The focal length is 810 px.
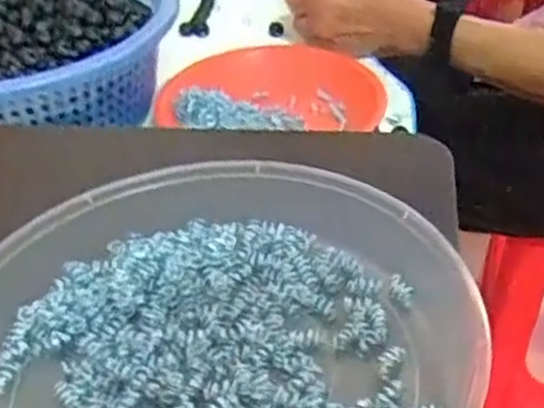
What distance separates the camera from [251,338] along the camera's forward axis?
376 millimetres

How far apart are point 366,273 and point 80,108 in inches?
12.84

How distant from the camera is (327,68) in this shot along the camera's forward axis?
2.483 ft

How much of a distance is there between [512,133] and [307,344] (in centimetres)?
50.9

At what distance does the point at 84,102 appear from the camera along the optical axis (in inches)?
25.28

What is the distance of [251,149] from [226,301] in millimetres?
157

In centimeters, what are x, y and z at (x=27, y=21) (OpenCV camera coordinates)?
(-21.6, -16.1, 75.6)

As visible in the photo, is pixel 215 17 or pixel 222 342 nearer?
pixel 222 342

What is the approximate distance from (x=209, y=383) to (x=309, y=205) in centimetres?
11.7

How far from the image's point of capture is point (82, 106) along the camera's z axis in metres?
0.643

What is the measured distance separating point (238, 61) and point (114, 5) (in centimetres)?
12.0

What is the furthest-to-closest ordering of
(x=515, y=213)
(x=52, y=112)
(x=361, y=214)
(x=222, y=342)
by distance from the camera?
1. (x=515, y=213)
2. (x=52, y=112)
3. (x=361, y=214)
4. (x=222, y=342)

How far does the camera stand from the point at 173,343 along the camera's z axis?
1.236ft

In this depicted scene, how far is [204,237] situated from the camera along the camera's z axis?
0.432m

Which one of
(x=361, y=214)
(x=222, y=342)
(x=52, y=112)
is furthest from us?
(x=52, y=112)

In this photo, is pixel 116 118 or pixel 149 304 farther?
pixel 116 118

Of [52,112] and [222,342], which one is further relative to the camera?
[52,112]

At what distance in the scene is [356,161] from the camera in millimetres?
524

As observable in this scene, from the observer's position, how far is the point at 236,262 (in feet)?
1.372

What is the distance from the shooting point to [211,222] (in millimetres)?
441

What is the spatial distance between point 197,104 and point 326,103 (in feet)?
0.385

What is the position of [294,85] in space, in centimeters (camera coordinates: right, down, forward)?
(2.2, -11.0, 76.1)

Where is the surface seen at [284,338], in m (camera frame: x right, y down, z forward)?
(0.006, 0.062, 0.374)
